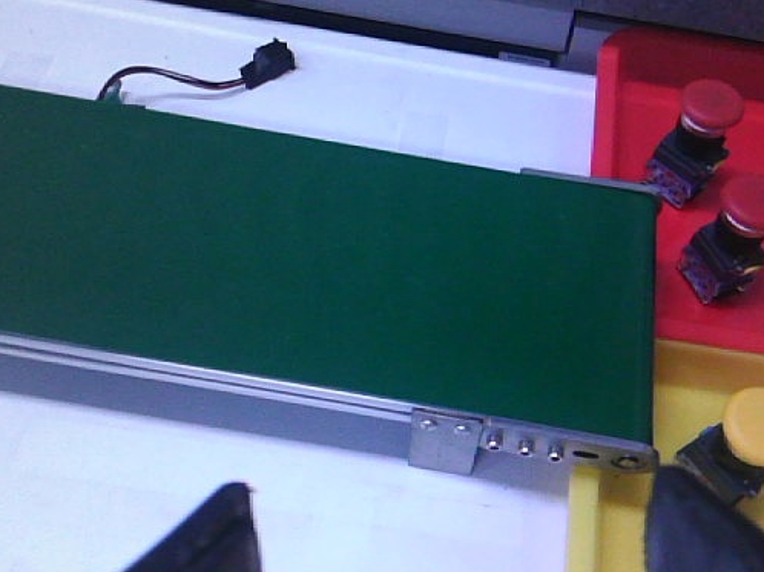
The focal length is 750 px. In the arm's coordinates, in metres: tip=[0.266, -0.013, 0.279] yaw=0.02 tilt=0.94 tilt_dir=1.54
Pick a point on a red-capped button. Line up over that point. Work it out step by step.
Red-capped button: pixel (758, 204)
Where the gripper would land: below the picture
Offset right in the picture ≈ 0.175 m
Offset up in the picture ≈ 0.236 m
Picture right, in the arm's axes = (cos(yaw), sin(yaw)) = (cos(0.02), sin(0.02)) = (1.000, 0.020)
Picture up, in the arm's axes = (-sin(yaw), cos(yaw)) = (-0.020, 1.000)
Move = offset right * picture right + offset up * picture up = 0.175 * (1.000, 0.020) + 0.236 * (-0.020, 1.000) = (0.170, 0.239) m
Goal = tip + move = (0.266, -0.013) + (0.170, 0.239) = (0.436, 0.226) m
Length of the move = sqrt(0.170^2 + 0.239^2) = 0.293 m
Lined up to begin with (within 0.02 m)? 0.293 >= 0.02, so no
